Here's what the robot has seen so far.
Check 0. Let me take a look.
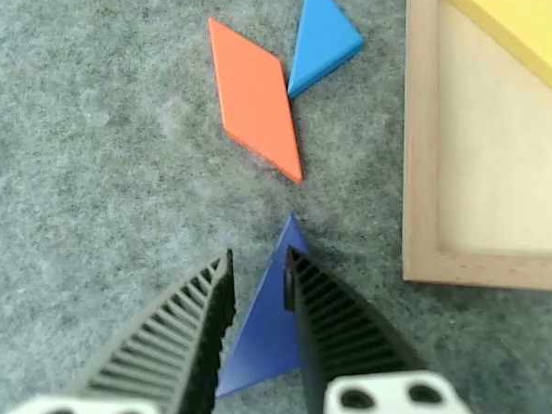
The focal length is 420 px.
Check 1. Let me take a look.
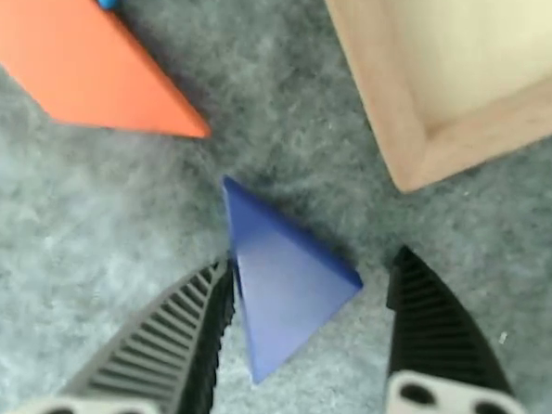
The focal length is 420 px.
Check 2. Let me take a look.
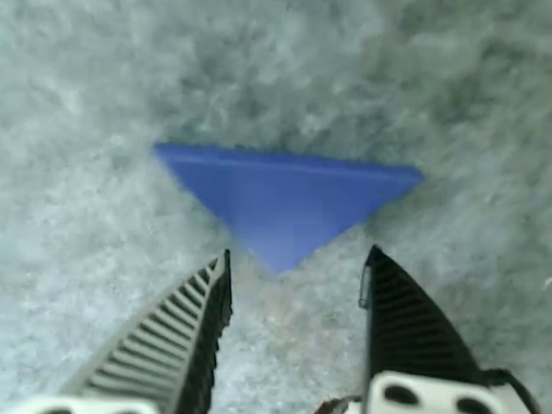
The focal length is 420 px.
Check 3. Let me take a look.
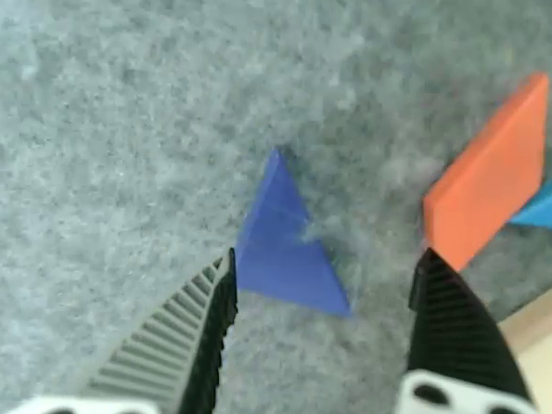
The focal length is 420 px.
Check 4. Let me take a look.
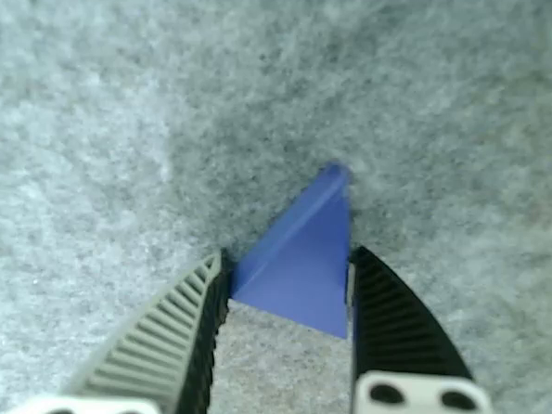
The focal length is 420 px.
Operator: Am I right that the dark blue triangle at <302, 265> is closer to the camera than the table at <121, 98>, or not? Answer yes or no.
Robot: No.
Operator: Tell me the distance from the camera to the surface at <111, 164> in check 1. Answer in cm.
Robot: 11.1
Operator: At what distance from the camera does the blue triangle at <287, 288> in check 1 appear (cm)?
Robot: 11.8
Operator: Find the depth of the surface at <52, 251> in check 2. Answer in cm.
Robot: 12.3
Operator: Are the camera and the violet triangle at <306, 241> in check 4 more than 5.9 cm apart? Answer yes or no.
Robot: Yes.
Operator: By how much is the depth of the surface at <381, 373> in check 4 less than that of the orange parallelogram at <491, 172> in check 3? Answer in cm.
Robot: 4.9
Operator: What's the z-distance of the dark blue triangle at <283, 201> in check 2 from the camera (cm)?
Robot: 11.5
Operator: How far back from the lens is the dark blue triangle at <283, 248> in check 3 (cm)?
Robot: 14.5
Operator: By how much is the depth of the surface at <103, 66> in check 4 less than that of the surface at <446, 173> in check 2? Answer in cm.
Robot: 3.9
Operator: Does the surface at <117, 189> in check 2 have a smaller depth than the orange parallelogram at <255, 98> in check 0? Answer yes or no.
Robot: Yes.
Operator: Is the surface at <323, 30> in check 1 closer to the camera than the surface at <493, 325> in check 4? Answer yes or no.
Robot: Yes.
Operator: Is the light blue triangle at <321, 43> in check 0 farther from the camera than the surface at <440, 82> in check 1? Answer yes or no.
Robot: Yes.
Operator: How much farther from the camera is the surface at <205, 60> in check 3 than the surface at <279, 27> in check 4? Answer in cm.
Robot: 3.9
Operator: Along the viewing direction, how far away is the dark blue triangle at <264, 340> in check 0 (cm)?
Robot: 13.7
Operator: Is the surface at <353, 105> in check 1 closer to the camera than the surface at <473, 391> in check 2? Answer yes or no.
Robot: No.
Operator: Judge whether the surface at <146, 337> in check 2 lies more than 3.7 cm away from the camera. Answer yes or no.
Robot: Yes.
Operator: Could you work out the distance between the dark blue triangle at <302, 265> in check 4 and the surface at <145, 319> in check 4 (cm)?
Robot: 4.2
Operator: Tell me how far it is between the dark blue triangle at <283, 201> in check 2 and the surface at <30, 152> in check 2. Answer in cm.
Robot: 6.7
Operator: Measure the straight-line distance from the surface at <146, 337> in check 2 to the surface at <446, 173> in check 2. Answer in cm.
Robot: 9.2
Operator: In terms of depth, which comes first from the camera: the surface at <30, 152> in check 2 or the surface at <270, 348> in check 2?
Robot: surface at <30, 152> in check 2
